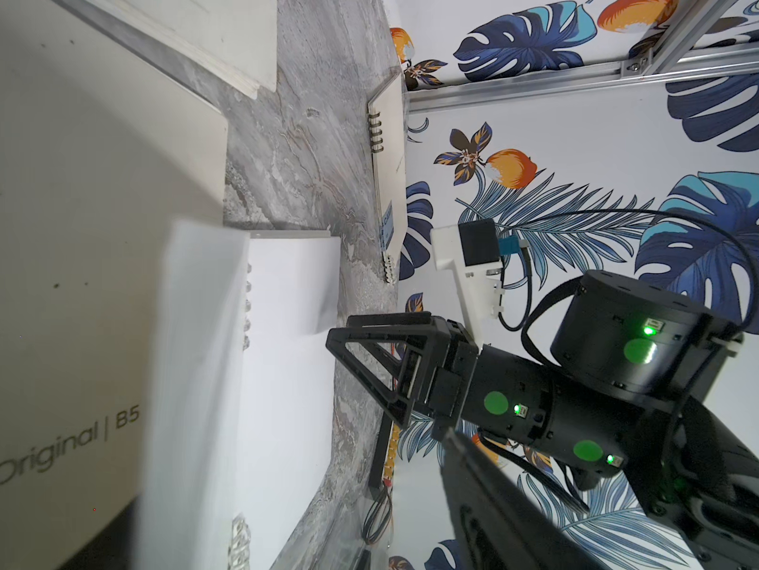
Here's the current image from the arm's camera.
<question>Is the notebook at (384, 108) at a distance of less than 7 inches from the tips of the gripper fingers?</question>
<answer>No</answer>
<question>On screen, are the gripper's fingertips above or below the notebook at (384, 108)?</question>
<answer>Below</answer>
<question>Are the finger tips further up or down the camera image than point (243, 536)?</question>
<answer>Up</answer>
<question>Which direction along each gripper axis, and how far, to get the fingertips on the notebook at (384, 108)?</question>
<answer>Right by 2.7 inches, up by 3.0 inches, forward by 15.9 inches</answer>
